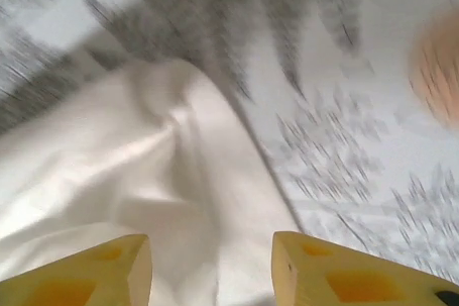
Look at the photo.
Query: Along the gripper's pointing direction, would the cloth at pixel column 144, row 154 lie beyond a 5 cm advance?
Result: yes
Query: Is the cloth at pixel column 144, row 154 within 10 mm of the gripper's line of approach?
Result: no
